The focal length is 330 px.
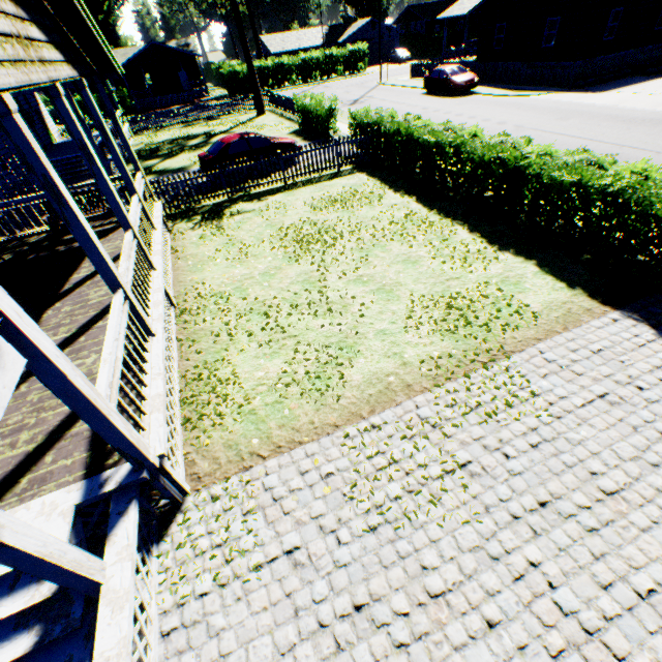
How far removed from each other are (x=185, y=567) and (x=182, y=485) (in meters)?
0.94

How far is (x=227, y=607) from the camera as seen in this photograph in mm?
3664

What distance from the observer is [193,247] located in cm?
1069

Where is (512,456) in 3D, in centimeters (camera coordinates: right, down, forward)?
(248, 171, 452)

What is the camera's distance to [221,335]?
720 centimetres

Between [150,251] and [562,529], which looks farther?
[150,251]

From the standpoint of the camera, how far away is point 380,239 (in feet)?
31.4

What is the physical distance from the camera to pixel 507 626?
329cm

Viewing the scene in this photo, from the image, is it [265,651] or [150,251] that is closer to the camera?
[265,651]

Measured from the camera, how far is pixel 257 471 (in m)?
4.80

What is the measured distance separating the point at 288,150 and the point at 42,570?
47.2 feet

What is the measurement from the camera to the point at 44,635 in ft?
10.2

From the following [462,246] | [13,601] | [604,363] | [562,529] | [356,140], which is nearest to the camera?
[13,601]

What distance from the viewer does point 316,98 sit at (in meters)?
20.6

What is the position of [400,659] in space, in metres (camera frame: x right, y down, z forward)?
(0.68, 3.18, 3.21)

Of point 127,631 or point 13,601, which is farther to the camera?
point 13,601

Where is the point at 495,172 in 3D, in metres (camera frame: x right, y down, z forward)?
(4.54, -4.37, 9.11)

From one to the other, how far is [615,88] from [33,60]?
29030 millimetres

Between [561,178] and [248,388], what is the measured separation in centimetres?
814

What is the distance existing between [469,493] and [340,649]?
220cm

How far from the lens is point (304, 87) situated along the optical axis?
4228 centimetres

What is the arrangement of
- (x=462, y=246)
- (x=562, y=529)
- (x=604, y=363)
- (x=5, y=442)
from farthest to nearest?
(x=462, y=246), (x=604, y=363), (x=5, y=442), (x=562, y=529)

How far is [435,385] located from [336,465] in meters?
2.10
